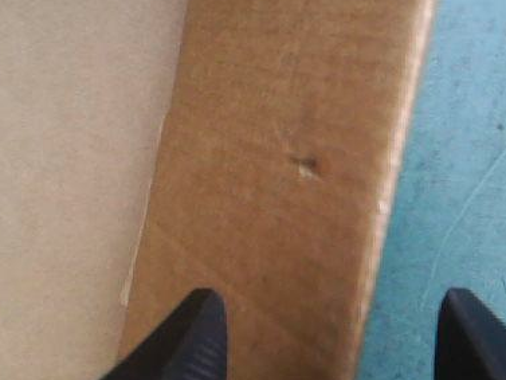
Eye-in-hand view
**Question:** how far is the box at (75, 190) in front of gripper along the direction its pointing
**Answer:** 9.9 centimetres

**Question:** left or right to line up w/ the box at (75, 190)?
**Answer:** left

